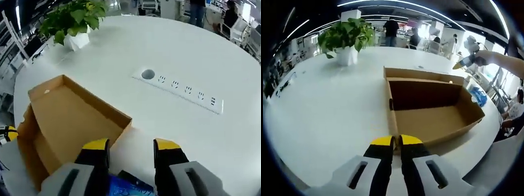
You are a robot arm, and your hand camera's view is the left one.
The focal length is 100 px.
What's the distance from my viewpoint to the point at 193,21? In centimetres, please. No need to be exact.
approx. 152 centimetres
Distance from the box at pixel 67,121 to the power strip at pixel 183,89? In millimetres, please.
approx. 316 millimetres
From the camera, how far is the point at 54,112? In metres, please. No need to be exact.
approx. 0.22 metres
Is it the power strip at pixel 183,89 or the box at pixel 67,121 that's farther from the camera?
the power strip
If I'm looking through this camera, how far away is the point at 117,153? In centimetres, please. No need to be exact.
approx. 21 centimetres
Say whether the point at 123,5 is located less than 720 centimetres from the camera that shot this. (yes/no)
yes
